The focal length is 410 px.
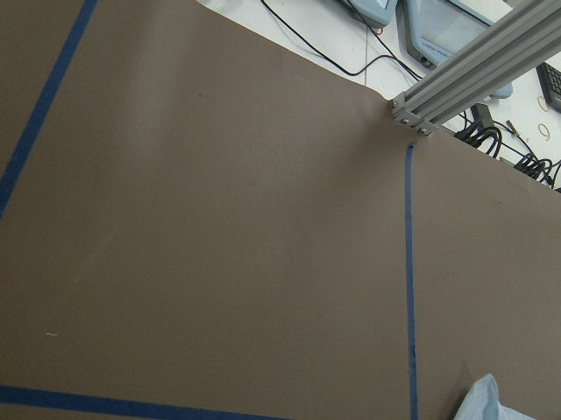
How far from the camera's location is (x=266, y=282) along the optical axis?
1.228 ft

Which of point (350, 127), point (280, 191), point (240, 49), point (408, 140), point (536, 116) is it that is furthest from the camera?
point (536, 116)

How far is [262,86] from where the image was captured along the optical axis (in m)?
0.451

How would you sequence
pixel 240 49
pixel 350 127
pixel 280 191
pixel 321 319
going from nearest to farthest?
pixel 321 319, pixel 280 191, pixel 240 49, pixel 350 127

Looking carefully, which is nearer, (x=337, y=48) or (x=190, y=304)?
(x=190, y=304)

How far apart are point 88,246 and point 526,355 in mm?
526

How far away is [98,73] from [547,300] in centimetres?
63.3

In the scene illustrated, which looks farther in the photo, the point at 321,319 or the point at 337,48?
the point at 337,48

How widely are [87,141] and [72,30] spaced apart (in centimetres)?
11.0

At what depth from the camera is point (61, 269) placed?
297 mm

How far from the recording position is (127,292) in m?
0.314

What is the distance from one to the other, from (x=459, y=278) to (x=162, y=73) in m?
0.413

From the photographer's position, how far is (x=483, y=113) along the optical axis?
0.843 meters

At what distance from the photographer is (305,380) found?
1.183 ft

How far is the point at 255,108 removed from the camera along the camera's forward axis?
43.5 cm

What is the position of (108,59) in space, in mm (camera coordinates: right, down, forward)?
(-157, -140, 371)

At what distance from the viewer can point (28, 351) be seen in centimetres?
27.2

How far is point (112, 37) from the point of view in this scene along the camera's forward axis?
38.0cm

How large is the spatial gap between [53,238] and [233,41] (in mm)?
282

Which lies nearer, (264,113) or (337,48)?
(264,113)

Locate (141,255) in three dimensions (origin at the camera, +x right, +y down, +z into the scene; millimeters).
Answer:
(-112, 35, 328)

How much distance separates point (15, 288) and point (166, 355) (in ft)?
0.382

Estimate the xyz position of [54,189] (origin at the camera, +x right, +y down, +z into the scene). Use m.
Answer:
(-0.174, -0.018, 0.313)
